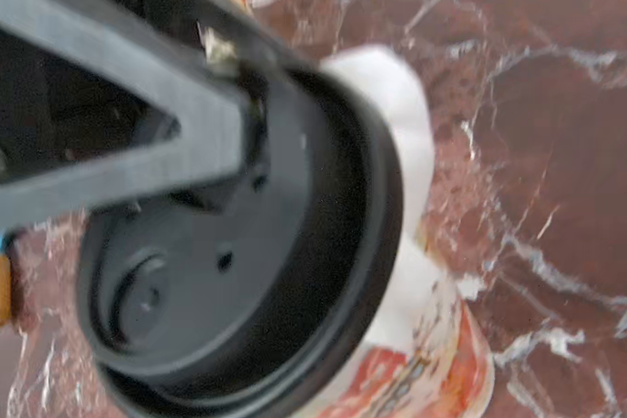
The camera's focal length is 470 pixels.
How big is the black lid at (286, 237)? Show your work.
Real size ≈ 8.3 cm
Opposite edges: (105, 385), (394, 150)
Apparent size = √((394 − 105)² + (385 − 150)²) = 372 px
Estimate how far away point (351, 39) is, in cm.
40.0
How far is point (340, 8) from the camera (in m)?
0.429
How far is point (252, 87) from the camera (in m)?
0.104
